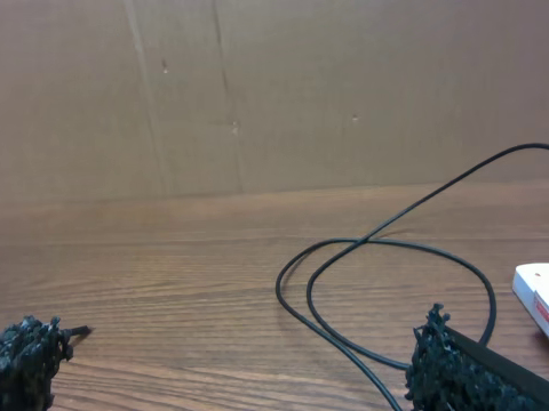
Prompt: Identify the one closer to the camera: the point at (112, 194) or the point at (496, 254).
Response: The point at (496, 254).

Prompt: Which has the larger distance to the camera, the point at (132, 64) or the point at (281, 285)?
Response: The point at (132, 64).

Prompt: I want to know how far the point at (541, 118) is from the camera. Measure in meters.
Response: 0.539 metres.

